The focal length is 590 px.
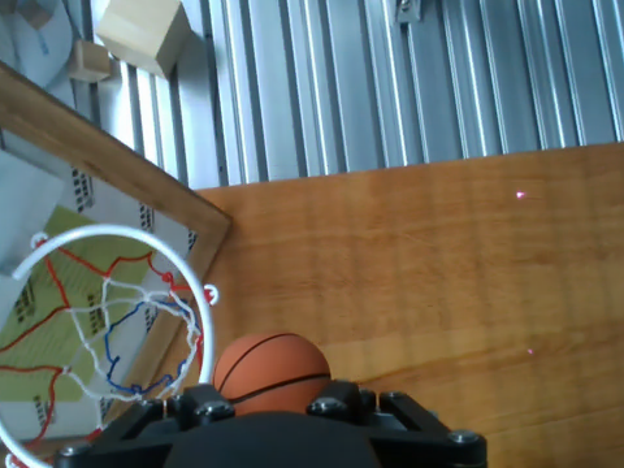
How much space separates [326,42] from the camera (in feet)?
1.974

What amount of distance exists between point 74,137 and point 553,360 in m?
0.475

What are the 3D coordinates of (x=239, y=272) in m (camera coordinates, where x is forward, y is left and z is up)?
(0.568, 0.070, -0.037)

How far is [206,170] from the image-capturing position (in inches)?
22.79

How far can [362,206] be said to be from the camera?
584 millimetres

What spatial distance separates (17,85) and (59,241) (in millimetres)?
93

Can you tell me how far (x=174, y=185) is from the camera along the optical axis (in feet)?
1.508

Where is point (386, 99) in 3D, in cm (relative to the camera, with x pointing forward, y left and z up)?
(60.0, -7.6, 13.7)

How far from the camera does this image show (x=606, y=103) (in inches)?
24.21

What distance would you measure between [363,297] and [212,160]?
20.1 centimetres

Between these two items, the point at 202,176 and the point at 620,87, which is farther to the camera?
the point at 620,87

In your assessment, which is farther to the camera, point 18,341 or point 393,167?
point 393,167

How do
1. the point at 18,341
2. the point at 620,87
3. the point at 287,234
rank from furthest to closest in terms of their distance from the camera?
1. the point at 620,87
2. the point at 287,234
3. the point at 18,341

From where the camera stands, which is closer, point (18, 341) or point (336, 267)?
point (18, 341)

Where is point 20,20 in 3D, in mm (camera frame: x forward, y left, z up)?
(572, 290, 213)

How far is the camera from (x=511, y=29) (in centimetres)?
61.6

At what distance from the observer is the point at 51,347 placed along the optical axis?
0.399 meters

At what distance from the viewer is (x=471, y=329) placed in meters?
0.578

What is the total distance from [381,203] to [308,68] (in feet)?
0.514

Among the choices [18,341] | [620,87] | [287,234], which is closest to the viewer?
[18,341]

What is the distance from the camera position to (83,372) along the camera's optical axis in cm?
44.5

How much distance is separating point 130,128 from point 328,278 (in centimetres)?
24.7

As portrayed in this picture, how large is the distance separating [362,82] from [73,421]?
0.414 metres
